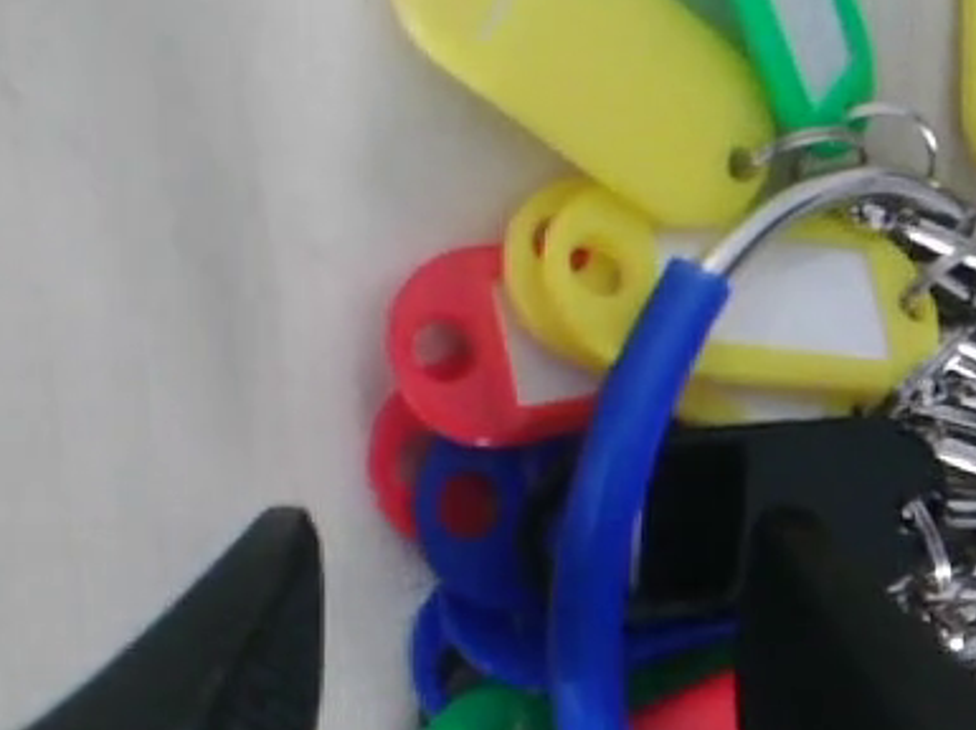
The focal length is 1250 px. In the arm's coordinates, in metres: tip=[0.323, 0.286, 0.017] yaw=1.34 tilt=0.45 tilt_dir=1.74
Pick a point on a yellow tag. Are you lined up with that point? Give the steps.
Yellow tag: at (528, 8)
Spot straight below the gripper: (543, 600)
Offset right in the picture ≈ 0.004 m
Offset up in the picture ≈ 0.055 m
Picture right, in the arm's axes = (cos(yaw), sin(yaw)) = (cos(1.34), sin(1.34)) = (0.229, 0.973)
Picture up, in the arm's axes = (-sin(yaw), cos(yaw)) = (-0.973, 0.229)
Move = offset right × picture right + offset up × picture up = 0.004 × (0.229, 0.973) + 0.055 × (-0.973, 0.229) = (-0.053, 0.016) m
Target = tip + move = (0.323, 0.286) + (-0.053, 0.016) = (0.270, 0.302) m
Length of the move = √((-0.053)² + 0.016²) = 0.055 m
Lined up (within 0.02 m)? 0.055 ≥ 0.02, so no
